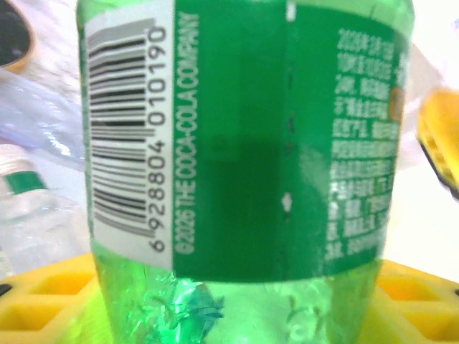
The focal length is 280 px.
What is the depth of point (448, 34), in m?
0.663
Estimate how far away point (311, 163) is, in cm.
4.9
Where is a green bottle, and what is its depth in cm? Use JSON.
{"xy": [242, 118], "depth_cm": 4.6}
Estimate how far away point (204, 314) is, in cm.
5.2
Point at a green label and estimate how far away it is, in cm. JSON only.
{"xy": [27, 180], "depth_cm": 21.7}
